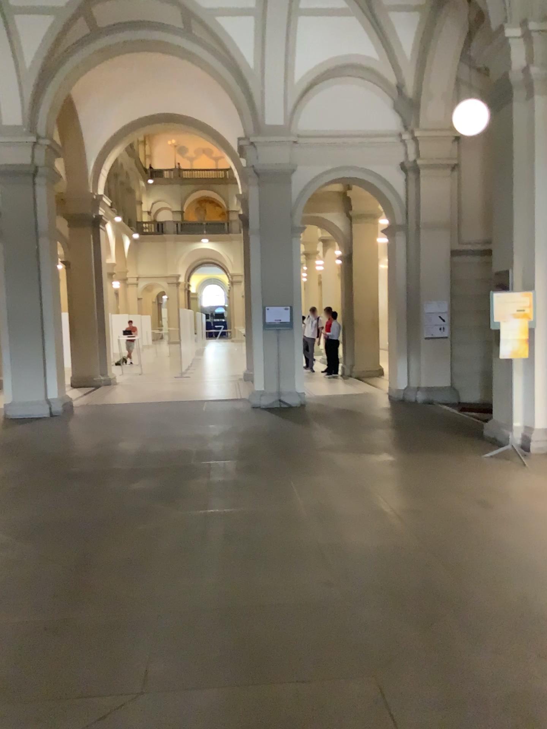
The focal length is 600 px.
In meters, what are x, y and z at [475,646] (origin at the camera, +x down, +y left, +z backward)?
(1.39, -0.97, -2.88)

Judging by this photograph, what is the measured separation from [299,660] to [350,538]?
1.58 m

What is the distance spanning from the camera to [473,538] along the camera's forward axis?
423 centimetres

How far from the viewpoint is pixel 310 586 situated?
3.57 meters

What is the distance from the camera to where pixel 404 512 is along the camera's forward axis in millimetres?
4809

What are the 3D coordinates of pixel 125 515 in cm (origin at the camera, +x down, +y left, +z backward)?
(128, 119, -488)

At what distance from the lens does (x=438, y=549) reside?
4.05 meters

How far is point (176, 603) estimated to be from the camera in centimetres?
339

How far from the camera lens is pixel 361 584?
141 inches

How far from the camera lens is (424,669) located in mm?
2713

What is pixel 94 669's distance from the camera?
2.78 m

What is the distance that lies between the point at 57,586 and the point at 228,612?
113cm

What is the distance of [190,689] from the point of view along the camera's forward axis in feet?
8.57

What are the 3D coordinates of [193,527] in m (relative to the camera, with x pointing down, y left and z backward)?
(1.31, 0.60, -4.62)
